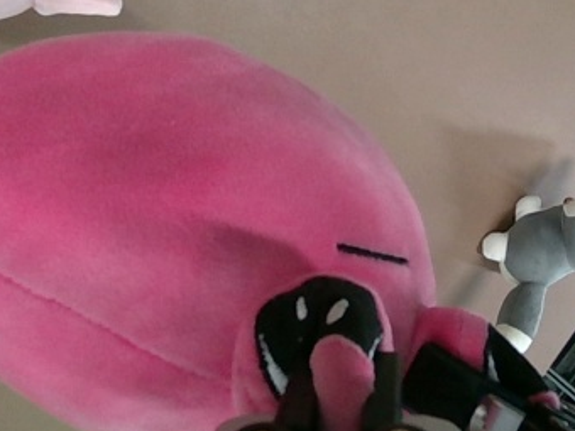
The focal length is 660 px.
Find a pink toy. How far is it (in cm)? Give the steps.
Pixel: (129, 201)
Endpoints: (78, 426), (303, 89)
Span in pixels = √((303 − 78)² + (426 − 89)²) = 405 px
True span ≈ 12.2 cm
Depth = focal length × true span / span in pixels = 660 × 12.2 / 405 = 19.9 cm
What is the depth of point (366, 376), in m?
0.14
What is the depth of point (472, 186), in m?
0.84
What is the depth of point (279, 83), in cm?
22.4
